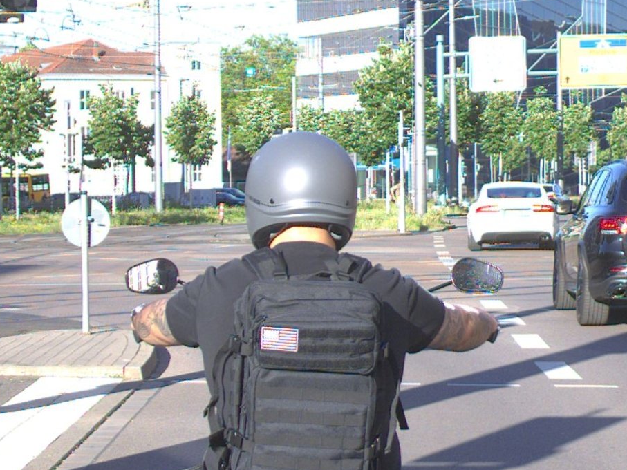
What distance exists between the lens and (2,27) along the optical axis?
46.1 ft

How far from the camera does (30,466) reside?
1223cm

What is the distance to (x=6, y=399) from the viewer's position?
51.1 ft

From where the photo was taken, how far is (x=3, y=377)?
56.3ft

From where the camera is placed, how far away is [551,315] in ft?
82.6

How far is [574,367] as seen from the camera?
18694 mm

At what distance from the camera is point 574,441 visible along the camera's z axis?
13.6 m

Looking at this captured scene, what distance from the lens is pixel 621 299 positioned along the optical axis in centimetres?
2234
